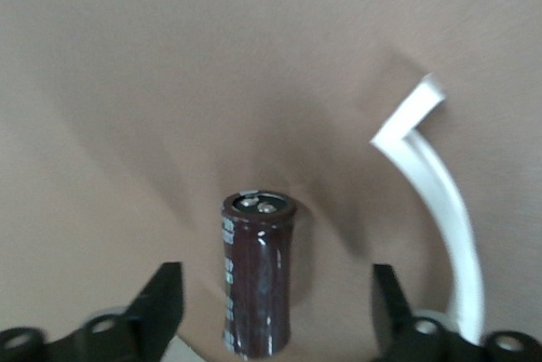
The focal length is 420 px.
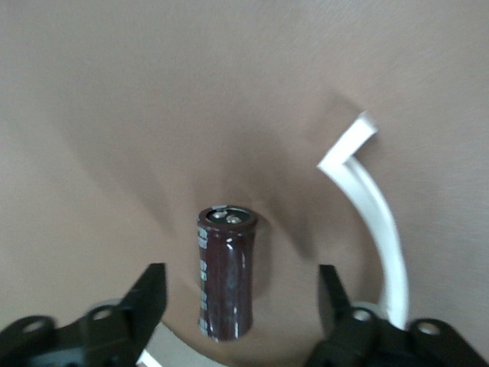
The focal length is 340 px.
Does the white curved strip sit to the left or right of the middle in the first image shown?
Right

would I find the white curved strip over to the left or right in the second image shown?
Right

